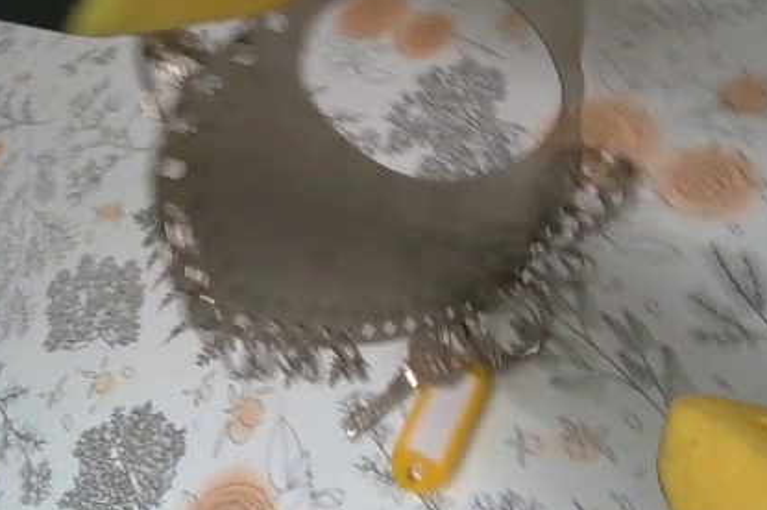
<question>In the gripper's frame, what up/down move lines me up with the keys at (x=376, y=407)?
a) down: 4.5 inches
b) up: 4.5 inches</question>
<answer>a</answer>
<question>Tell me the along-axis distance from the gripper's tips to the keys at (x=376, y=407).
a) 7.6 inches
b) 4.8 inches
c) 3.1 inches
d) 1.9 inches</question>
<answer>b</answer>
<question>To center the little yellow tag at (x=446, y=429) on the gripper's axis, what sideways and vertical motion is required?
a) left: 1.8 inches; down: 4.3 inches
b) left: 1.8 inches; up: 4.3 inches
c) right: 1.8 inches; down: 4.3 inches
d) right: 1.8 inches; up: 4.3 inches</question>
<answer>c</answer>
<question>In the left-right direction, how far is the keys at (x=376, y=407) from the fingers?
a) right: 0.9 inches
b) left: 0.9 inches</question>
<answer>a</answer>
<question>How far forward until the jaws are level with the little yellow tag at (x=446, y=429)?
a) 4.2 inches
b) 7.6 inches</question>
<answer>a</answer>
